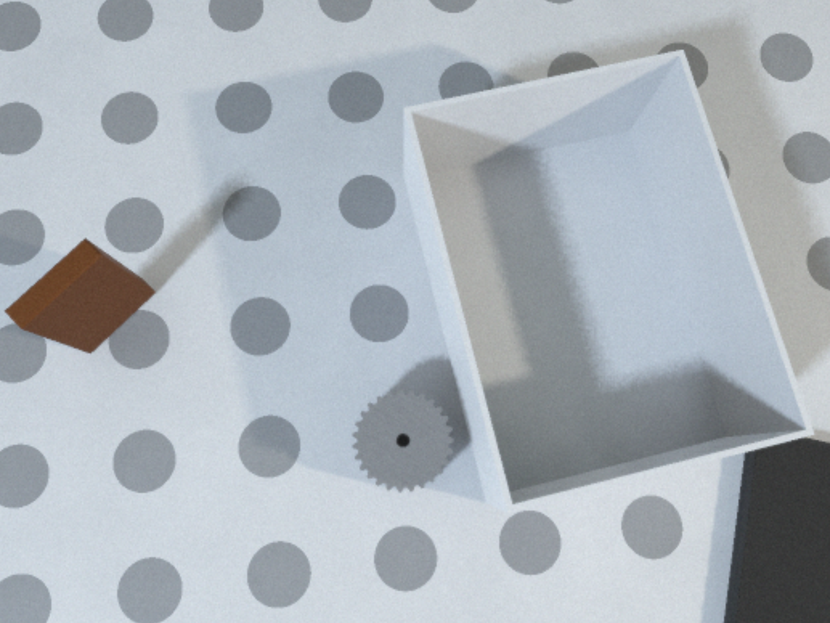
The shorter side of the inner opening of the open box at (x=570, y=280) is 11.1 centimetres.
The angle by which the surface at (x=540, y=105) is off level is 90 degrees.
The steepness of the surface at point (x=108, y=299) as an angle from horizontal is 90 degrees.
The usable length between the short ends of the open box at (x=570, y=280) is 15.4 centimetres.
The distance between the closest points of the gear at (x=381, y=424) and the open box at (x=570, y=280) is 0.8 centimetres.
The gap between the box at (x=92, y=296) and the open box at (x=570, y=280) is 12.5 centimetres.
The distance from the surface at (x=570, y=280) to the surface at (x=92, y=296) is 20.9 centimetres.
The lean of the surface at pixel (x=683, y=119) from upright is 0 degrees.
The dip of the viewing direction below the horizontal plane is 77 degrees.
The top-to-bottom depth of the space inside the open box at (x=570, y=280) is 6.3 centimetres.
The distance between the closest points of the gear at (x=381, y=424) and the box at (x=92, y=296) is 11.3 centimetres.
